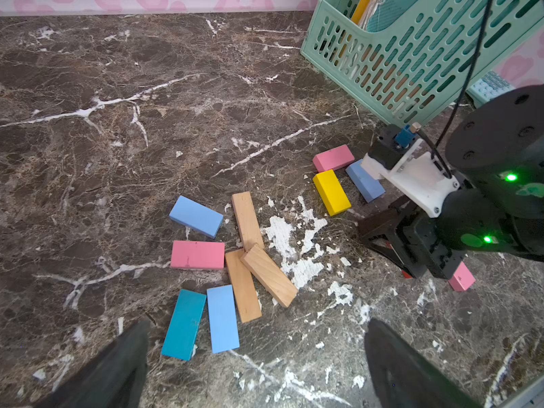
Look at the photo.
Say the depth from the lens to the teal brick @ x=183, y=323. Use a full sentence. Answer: The camera is separated from the teal brick @ x=183, y=323 by 23.6 centimetres.
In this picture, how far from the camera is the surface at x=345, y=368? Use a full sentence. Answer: The surface at x=345, y=368 lies at roughly 27.0 centimetres from the camera.
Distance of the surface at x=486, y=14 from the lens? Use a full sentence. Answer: In camera coordinates, the surface at x=486, y=14 has a depth of 23.9 centimetres.
